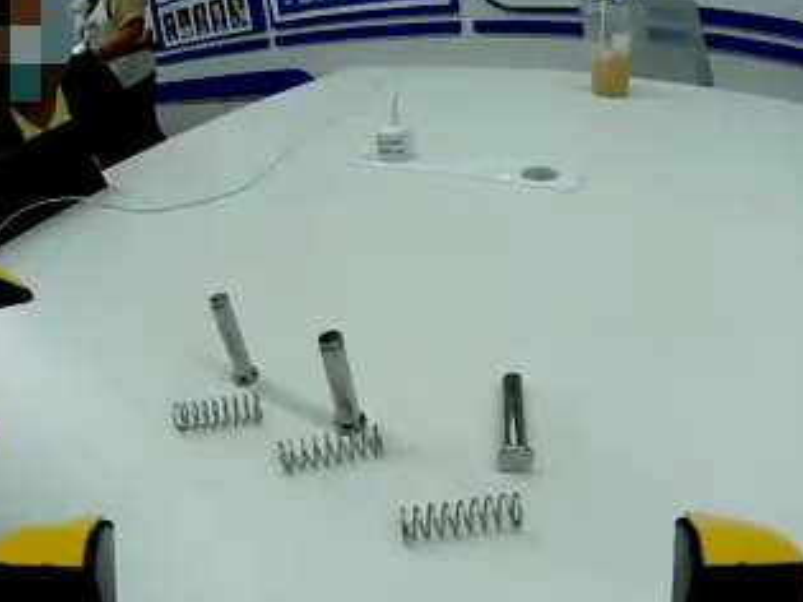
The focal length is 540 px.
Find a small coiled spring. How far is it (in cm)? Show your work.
Location: (327, 447)
Edges: (280, 458), (380, 440)
Size in pixels = √((380 − 280)² + (458 − 440)²) = 102 px
Real size ≈ 5.1 cm
Distance = focal length × real size / size in pixels = 540 × 5.1 / 102 = 27.0 cm
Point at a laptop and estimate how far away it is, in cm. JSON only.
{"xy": [11, 192], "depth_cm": 58.4}
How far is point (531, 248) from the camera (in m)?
0.409
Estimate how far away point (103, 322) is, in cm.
38.8
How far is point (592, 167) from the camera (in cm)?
54.2
